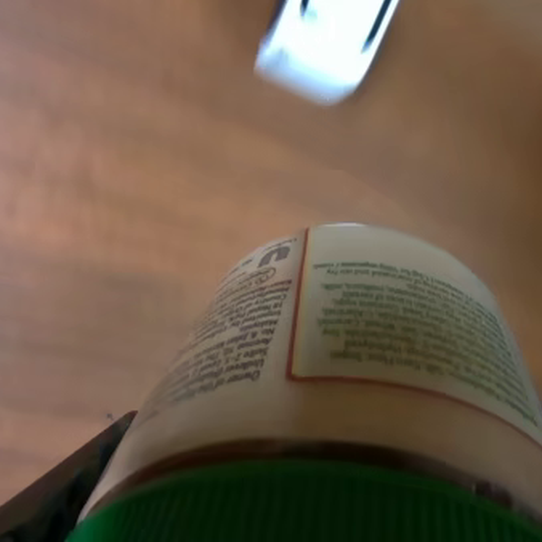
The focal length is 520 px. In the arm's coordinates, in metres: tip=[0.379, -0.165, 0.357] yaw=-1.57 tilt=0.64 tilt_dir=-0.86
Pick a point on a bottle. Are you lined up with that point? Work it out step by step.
Bottle: at (359, 350)
Where the gripper would land, going straight down: (112, 269)
Error right in the picture ≈ -0.009 m (measured in the arm's xy plane; from this camera angle, the point appears right of the landing spot)
Error up in the picture ≈ 0.022 m (measured in the arm's xy plane; from this camera angle, the point appears below the landing spot)
Picture right, in the arm's axes = (cos(yaw), sin(yaw)) = (cos(-1.57), sin(-1.57)) = (0.001, -1.000)
Picture up, in the arm's axes = (-sin(yaw), cos(yaw)) = (1.000, 0.001)
Move = error right × picture right + error up × picture up = -0.009 × (0.001, -1.000) + 0.022 × (1.000, 0.001) = (0.022, 0.009) m
Target = tip + move = (0.379, -0.165) + (0.022, 0.009) = (0.401, -0.156) m
Length of the move = √(0.022² + 0.009²) = 0.024 m
Lined up (within 0.02 m)? 0.024 ≥ 0.02, so no
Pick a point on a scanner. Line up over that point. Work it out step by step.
Scanner: at (331, 29)
Where the gripper would land, going straight down: (112, 269)
Error right in the picture ≈ 0.163 m
Error up in the picture ≈ 0.203 m
Picture right, in the arm's axes = (cos(yaw), sin(yaw)) = (cos(-1.57), sin(-1.57)) = (0.001, -1.000)
Picture up, in the arm's axes = (-sin(yaw), cos(yaw)) = (1.000, 0.001)
Move = error right × picture right + error up × picture up = 0.163 × (0.001, -1.000) + 0.203 × (1.000, 0.001) = (0.203, -0.163) m
Target = tip + move = (0.379, -0.165) + (0.203, -0.163) = (0.582, -0.328) m
Length of the move = √(0.203² + (-0.163)²) = 0.260 m
Lined up to begin with (within 0.02 m)? 0.260 ≥ 0.02, so no
